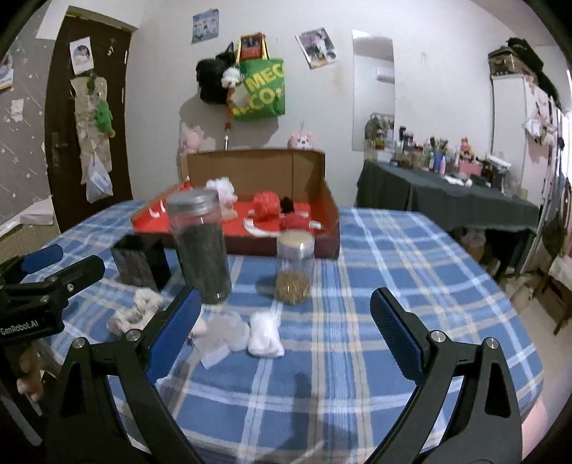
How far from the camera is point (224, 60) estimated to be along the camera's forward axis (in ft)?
3.422

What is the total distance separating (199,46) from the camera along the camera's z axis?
1.074 metres

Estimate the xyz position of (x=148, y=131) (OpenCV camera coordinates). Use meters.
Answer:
(-1.054, -0.744, 1.357)

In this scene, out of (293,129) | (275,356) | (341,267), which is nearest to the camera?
(275,356)

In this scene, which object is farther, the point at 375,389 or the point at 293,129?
the point at 293,129

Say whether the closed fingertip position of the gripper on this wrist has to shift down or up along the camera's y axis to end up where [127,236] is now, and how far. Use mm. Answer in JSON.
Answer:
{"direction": "up", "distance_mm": 24}

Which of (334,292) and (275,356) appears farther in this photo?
(334,292)

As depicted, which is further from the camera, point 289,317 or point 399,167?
point 399,167

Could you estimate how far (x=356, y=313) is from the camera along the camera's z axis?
226 millimetres

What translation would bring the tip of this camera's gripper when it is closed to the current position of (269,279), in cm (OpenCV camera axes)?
(-2.1, 3.2, 15.9)

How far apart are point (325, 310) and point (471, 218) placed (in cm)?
98.9

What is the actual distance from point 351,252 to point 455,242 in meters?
0.227

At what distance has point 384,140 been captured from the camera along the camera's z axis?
127.0 centimetres

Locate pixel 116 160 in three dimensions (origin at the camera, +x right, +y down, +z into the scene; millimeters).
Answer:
(-1320, -532, 1301)

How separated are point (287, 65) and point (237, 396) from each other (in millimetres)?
1546

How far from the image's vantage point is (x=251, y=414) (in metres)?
0.123

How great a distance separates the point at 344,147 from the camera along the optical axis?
52.74 inches

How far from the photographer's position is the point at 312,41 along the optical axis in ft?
3.427

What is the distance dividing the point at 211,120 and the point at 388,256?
4.654 ft

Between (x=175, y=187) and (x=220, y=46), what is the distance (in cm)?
129.9

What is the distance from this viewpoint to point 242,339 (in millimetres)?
185

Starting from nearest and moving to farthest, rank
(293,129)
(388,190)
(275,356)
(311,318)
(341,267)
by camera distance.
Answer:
1. (275,356)
2. (311,318)
3. (341,267)
4. (388,190)
5. (293,129)

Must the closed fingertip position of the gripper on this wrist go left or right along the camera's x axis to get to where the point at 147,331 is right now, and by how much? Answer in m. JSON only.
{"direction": "left", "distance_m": 0.053}

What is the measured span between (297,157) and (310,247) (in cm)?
34.8

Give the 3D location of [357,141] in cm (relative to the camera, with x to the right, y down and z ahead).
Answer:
(47.9, -56.3, 131.5)

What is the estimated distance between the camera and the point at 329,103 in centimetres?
122.7

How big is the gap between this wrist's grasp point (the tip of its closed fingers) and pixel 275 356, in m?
0.093
